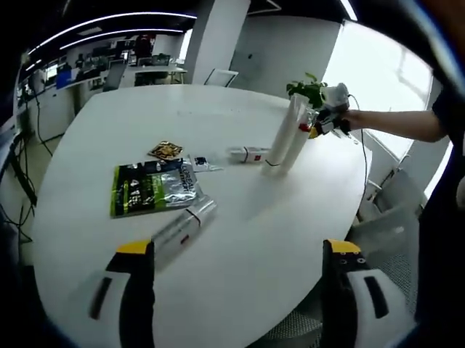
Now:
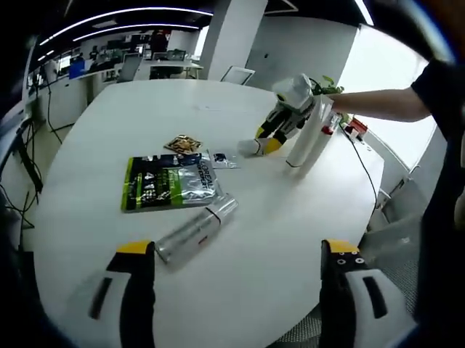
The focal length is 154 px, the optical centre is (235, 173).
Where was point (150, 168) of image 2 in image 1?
[135, 175]
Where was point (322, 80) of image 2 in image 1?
[305, 78]
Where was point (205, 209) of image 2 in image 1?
[186, 211]
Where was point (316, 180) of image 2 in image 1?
[299, 177]
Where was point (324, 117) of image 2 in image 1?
[299, 115]
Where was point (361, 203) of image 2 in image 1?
[348, 196]
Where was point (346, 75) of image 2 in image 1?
[330, 71]
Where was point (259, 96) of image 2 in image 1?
[242, 97]
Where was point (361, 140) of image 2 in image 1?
[347, 134]
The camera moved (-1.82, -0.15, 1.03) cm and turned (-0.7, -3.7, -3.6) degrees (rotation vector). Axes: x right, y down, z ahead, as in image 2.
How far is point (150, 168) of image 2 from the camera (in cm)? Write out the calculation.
In image 1: (135, 175)
Lens distortion: too large to triangulate
Estimated depth ≈ 23.9 cm
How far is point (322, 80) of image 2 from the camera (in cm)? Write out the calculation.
In image 1: (305, 78)
Lens distortion: too large to triangulate
Estimated depth ≈ 198.2 cm
